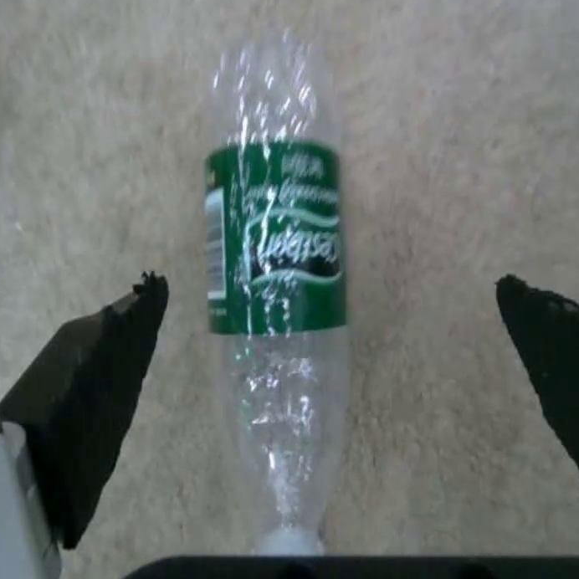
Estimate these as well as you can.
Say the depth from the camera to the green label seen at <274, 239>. roughly 0.140 m
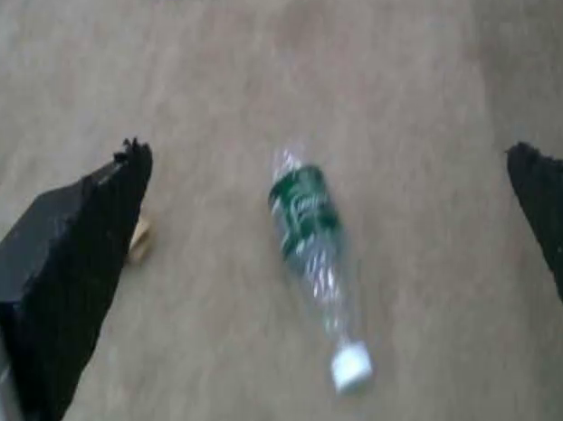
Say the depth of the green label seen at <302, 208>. roughly 0.389 m
